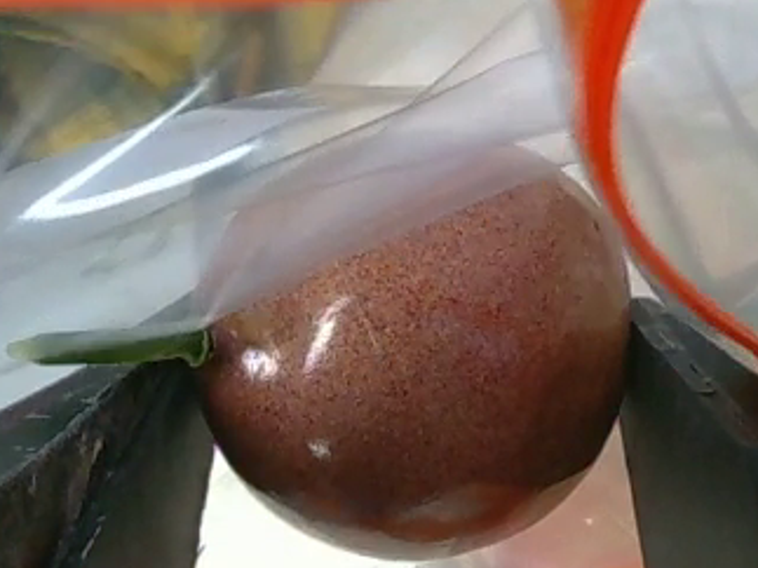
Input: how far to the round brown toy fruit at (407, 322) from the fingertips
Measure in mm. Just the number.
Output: 41
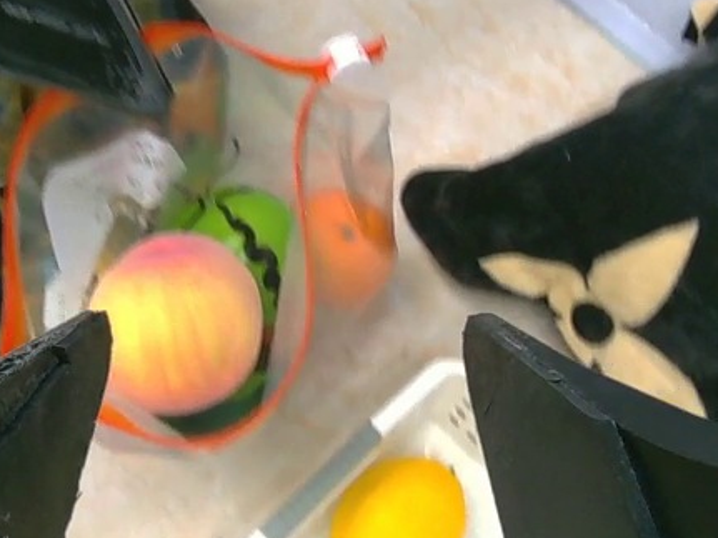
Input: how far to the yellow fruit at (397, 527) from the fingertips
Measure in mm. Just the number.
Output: 241
